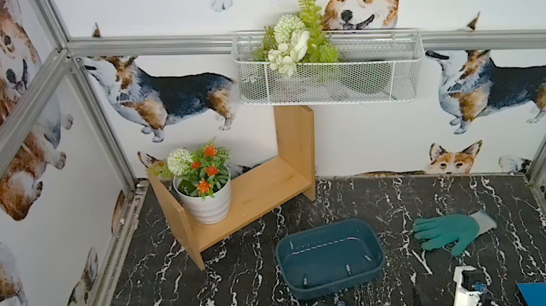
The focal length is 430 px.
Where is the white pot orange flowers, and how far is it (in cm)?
(202, 182), 94.3 cm
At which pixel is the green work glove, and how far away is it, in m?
(461, 230), 1.104 m
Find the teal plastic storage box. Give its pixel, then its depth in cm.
(313, 260), 107.6 cm
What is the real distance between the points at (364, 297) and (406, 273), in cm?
12.5
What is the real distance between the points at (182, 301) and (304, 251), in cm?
31.6
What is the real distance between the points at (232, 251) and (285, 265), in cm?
14.4
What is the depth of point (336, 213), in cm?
116.2
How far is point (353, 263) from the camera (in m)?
1.053
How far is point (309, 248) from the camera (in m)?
1.085
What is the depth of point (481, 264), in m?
1.051
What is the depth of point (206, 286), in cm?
102.0
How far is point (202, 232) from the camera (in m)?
1.029
